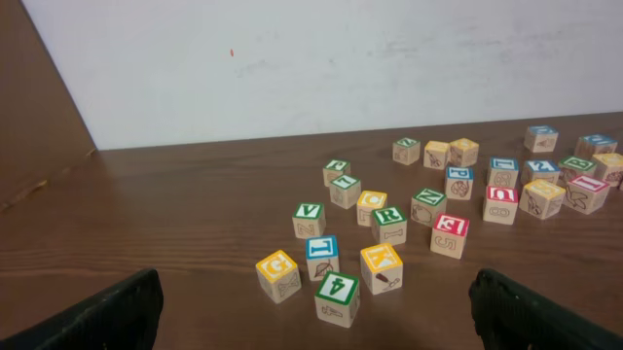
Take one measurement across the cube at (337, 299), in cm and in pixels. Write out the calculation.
True size ≈ 4.1 cm
Endpoints: (330, 321), (346, 274)
Size in pixels = √((346 − 330)² + (321 − 274)²) = 50 px
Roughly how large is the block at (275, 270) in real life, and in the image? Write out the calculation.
True size ≈ 4.2 cm
Endpoints: (267, 257), (291, 294)
Size in pixels = √((291 − 267)² + (294 − 257)²) = 44 px
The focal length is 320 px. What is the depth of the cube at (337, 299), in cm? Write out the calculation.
Depth = focal length × true size ÷ size in pixels = 320 × 4.1 ÷ 50 = 26.2 cm
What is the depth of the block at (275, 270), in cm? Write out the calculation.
Depth = focal length × true size ÷ size in pixels = 320 × 4.2 ÷ 44 = 30.5 cm
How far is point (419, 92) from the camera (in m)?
0.577
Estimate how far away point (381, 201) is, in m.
0.361
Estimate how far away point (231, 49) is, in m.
0.562
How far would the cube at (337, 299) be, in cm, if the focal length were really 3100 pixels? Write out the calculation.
Depth = focal length × true size ÷ size in pixels = 3100 × 4.1 ÷ 50 = 254.2 cm
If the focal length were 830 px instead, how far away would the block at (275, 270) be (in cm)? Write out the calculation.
Depth = focal length × true size ÷ size in pixels = 830 × 4.2 ÷ 44 = 79.2 cm
